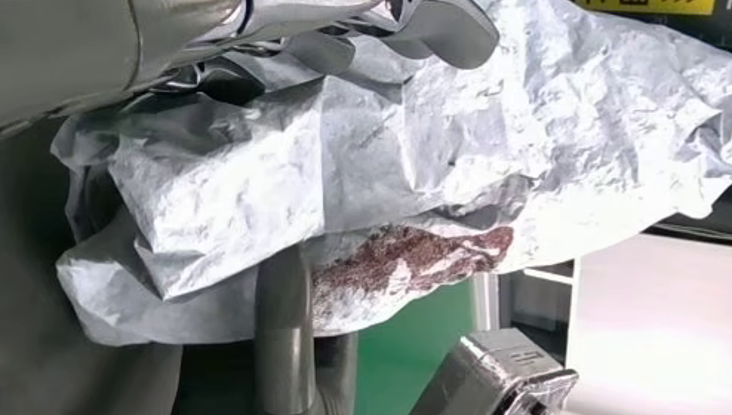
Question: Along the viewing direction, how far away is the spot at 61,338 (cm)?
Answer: 22.5 centimetres

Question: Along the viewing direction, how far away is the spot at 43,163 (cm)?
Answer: 20.9 centimetres

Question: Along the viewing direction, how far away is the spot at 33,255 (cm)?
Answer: 21.0 centimetres

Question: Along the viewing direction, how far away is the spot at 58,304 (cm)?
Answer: 22.2 centimetres

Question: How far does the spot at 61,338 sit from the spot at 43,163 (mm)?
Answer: 64 millimetres

